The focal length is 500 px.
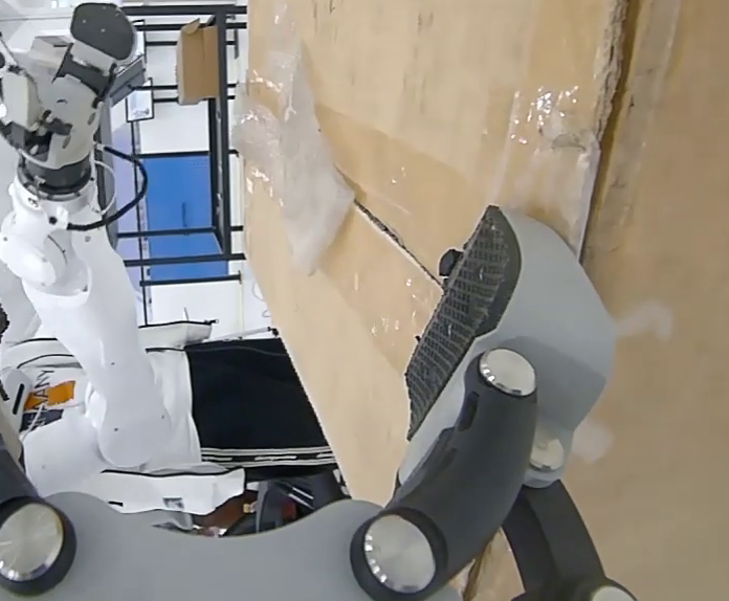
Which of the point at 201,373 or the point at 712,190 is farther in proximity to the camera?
the point at 201,373

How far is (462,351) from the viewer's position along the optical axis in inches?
3.52

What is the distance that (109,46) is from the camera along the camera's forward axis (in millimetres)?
350

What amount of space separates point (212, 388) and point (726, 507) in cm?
85.2

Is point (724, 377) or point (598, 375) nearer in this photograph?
point (598, 375)

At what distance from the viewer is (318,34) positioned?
0.693ft

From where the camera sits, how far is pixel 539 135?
10.2cm

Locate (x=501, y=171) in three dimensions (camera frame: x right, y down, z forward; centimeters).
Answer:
(2.8, -2.7, 11.2)

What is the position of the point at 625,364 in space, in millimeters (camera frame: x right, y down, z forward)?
(51, 13, 117)

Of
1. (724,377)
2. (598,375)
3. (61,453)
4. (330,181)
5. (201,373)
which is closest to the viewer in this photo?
(598,375)

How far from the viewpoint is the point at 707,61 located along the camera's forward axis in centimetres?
8.9

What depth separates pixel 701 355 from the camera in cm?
12.2

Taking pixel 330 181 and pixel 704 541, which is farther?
pixel 330 181

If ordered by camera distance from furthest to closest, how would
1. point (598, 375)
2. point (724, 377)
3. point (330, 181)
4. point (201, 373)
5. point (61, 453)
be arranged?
point (201, 373), point (61, 453), point (330, 181), point (724, 377), point (598, 375)

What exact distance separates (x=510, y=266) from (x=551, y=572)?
0.146 feet

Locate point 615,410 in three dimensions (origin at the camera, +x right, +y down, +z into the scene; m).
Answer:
(0.050, 0.022, 0.122)

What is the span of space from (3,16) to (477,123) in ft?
21.704

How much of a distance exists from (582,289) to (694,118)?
3.7 centimetres

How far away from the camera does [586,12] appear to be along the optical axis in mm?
87

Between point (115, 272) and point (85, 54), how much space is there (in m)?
0.245

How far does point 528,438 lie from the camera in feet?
0.261

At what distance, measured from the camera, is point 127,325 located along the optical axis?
0.559m

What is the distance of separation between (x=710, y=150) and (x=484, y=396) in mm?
63
